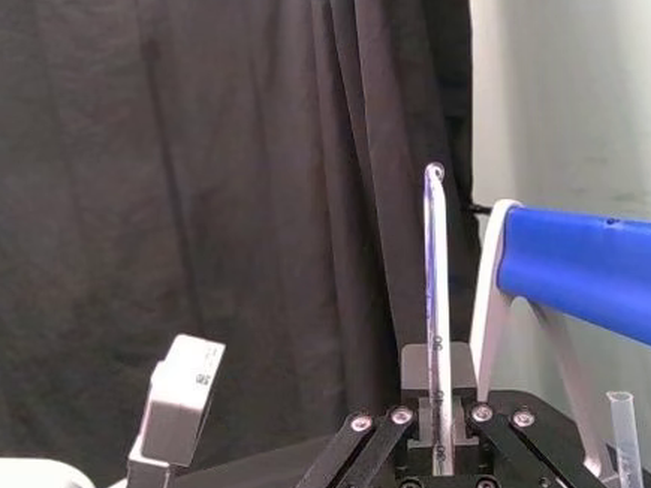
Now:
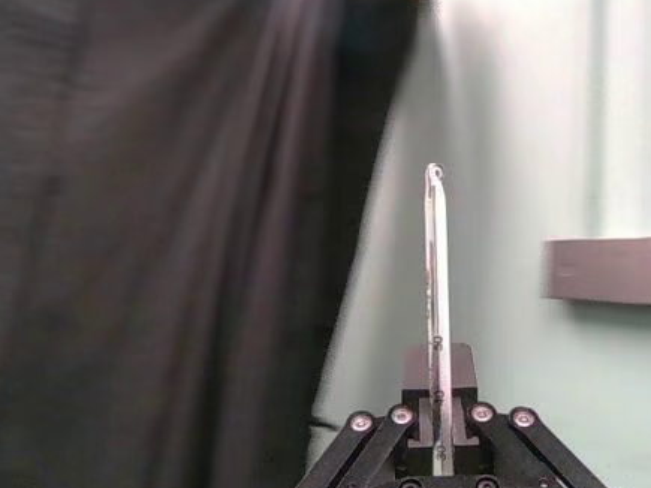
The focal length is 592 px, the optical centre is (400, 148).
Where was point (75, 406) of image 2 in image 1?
[247, 240]
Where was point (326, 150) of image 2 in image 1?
out of view
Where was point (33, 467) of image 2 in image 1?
[232, 296]
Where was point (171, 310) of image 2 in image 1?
[301, 136]
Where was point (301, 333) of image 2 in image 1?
[427, 113]
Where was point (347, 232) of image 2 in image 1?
[452, 15]
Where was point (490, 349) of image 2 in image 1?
[637, 76]
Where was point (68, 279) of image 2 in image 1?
[198, 132]
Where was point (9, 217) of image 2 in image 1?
[126, 90]
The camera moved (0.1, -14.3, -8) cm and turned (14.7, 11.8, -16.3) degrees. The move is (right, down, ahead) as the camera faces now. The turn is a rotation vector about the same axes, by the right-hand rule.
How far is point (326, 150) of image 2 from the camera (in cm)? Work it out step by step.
In image 1: out of view, so can't triangulate
Depth: about 107.9 cm
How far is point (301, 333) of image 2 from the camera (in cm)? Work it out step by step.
In image 1: (427, 113)
Lens distortion: small
Corrected for the turn = (427, 113) rotated by (-14.7, -11.8, 16.3) degrees = (292, 257)
Shift in y = 257 - 333 = -76 px
Pixels from centre = 257 - 148 = 109 px
Depth = (focal length * move down - pixels from centre * move ahead) / shift = (592 * (-14.3) - 109 * (-8)) / (-76) = (-8465.6 - (-872)) / (-76) = -7593.6 / (-76) = 99.9 cm
